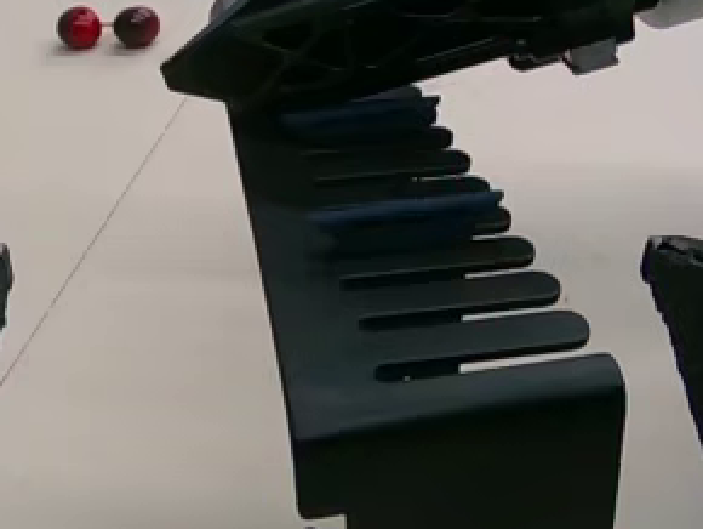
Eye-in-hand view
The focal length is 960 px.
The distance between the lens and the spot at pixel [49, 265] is 44.2 centimeters.
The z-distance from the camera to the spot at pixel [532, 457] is 13.4 centimeters.
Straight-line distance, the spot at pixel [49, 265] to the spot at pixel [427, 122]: 31.0 centimeters.
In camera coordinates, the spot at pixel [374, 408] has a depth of 12.8 centimeters.
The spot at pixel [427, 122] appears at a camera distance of 17.8 centimeters.
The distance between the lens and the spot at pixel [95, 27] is 64.9 centimeters.
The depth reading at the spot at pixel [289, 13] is 17.6 centimeters.
